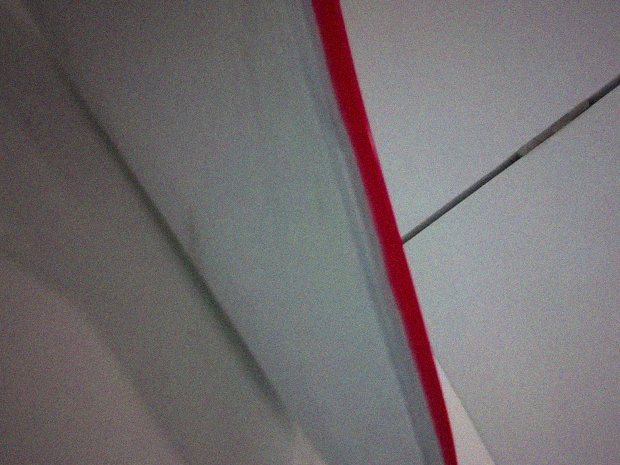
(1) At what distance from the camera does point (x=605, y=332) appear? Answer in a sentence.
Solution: The camera is 342 mm from point (x=605, y=332).
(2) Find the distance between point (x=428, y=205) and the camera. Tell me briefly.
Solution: About 382 mm from the camera.
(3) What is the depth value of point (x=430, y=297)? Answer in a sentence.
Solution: It's 400 mm away.
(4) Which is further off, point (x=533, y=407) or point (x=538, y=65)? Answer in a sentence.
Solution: Point (x=533, y=407) is farther.
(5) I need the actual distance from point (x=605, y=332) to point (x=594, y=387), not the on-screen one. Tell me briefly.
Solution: Roughly 37 mm in a straight line.
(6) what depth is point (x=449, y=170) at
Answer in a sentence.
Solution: I'd say 368 mm.
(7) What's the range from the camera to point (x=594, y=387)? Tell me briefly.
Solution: Roughly 355 mm from the viewpoint.
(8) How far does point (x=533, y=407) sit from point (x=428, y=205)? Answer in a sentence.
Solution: It's about 145 mm.
